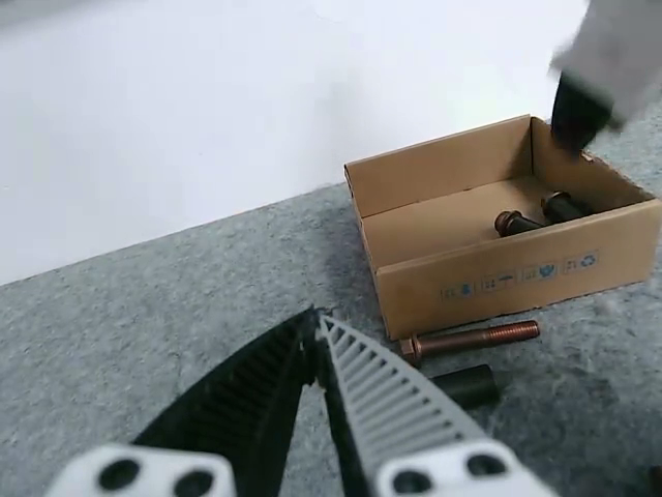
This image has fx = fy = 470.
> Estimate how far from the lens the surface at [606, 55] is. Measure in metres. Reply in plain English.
I'd estimate 0.167 metres.
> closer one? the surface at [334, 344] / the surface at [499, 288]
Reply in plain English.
The surface at [334, 344] sits closer.
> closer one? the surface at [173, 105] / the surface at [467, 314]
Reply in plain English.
The closer one is the surface at [467, 314].
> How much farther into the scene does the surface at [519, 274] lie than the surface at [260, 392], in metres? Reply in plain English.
The surface at [519, 274] is 0.153 metres farther back.
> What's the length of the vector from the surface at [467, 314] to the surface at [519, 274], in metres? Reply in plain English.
About 0.036 metres.
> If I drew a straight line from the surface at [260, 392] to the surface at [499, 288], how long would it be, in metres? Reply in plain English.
It's about 0.190 metres.
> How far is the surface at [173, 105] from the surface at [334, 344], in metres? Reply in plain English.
It's about 0.346 metres.
